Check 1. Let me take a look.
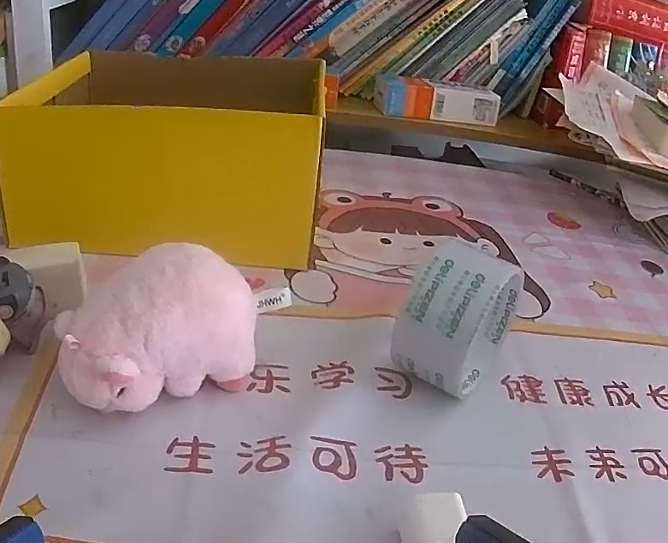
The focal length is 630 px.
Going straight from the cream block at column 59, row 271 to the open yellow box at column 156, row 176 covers 10 centimeters.
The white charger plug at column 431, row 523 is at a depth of 26 centimeters.
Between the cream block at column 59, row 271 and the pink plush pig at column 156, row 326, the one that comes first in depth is the pink plush pig.
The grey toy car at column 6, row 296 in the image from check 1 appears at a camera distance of 32 centimeters.
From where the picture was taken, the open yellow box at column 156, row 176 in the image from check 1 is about 43 centimeters away.
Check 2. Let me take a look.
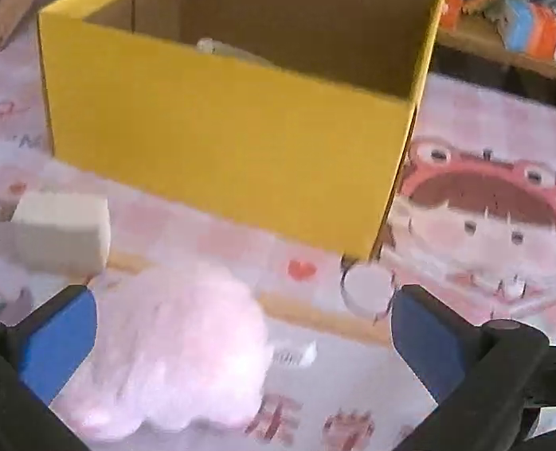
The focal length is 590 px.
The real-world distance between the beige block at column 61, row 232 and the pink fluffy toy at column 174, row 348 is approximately 12 centimeters.
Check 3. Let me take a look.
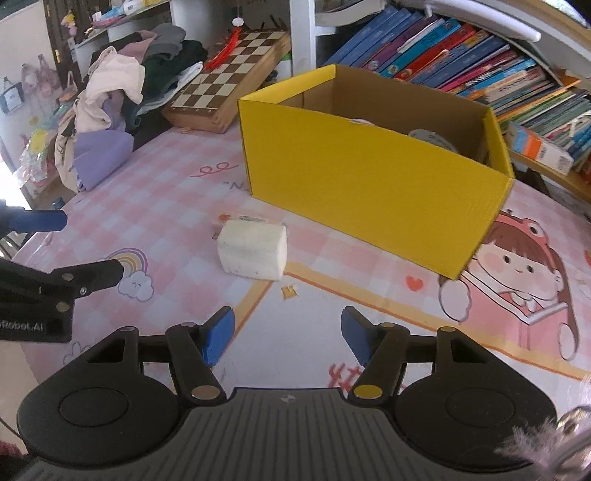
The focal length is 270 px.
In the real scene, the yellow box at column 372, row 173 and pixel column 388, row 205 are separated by 3 centimeters, point to point.
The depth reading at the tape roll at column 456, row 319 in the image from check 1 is 33 centimeters.
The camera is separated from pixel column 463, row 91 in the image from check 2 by 56 centimeters.
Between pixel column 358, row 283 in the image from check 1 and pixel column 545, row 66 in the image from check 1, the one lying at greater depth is pixel column 545, row 66 in the image from check 1.
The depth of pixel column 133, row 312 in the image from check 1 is 30 centimeters.
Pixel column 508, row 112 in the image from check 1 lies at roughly 81 centimeters from the camera.
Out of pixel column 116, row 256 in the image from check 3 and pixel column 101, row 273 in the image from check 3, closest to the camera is pixel column 101, row 273 in the image from check 3.
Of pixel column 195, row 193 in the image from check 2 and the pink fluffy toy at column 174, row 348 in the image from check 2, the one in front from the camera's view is the pink fluffy toy at column 174, row 348 in the image from check 2.
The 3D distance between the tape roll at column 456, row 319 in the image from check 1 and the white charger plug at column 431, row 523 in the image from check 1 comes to 11 centimeters.
